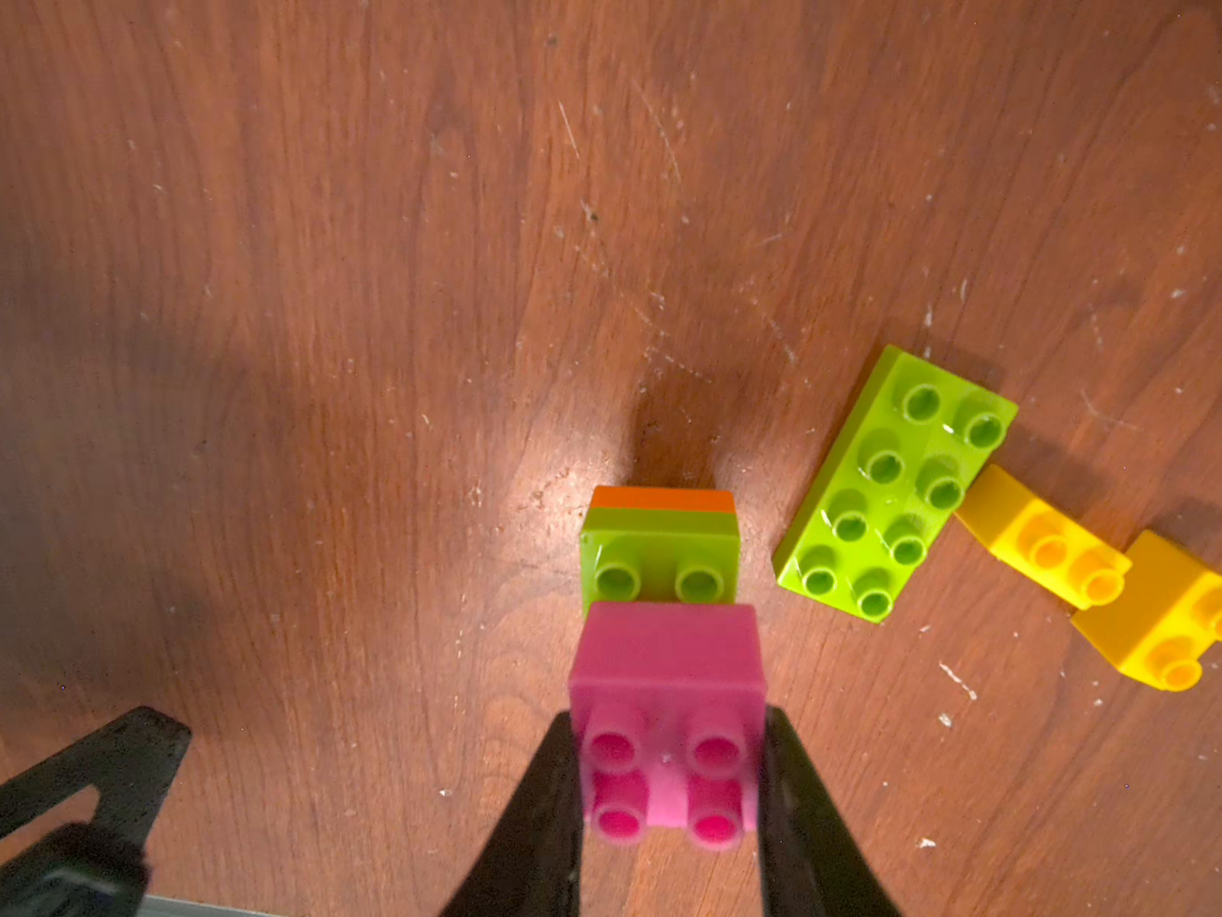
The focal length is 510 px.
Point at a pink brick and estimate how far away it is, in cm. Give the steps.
Location: (667, 685)
Edge pixels: (573, 723), (763, 728)
Span in pixels = sqrt((763 - 573)^2 + (728 - 723)^2) = 190 px
True span ≈ 3.0 cm
Depth = focal length * true span / span in pixels = 510 * 3.0 / 190 = 8.1 cm
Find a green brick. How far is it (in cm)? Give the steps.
Location: (922, 431)
Edge pixels: (830, 605), (953, 375)
Span in pixels = sqrt((953 - 830)^2 + (605 - 375)^2) = 261 px
True span ≈ 6.2 cm
Depth = focal length * true span / span in pixels = 510 * 6.2 / 261 = 12.1 cm
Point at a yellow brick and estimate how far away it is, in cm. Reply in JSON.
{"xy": [1182, 609], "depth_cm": 12.6}
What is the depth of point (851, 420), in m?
0.13
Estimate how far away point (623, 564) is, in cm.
10.5
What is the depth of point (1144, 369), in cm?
12.6
